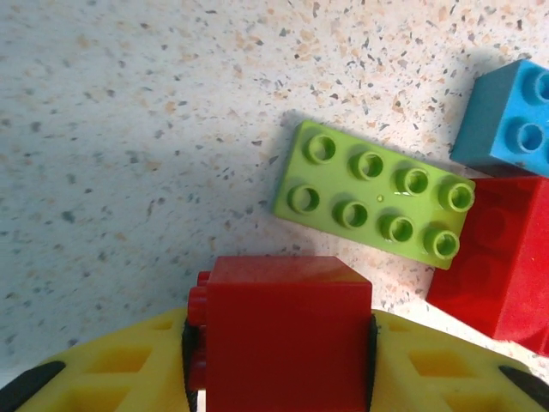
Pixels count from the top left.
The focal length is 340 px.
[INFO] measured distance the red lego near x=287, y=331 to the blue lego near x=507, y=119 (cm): 9
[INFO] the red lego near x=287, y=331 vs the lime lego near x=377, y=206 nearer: red lego
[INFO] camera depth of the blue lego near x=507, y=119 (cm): 10
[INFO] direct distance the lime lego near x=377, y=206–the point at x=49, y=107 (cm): 11
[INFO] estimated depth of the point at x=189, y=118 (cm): 11
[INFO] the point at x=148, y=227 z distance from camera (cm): 11
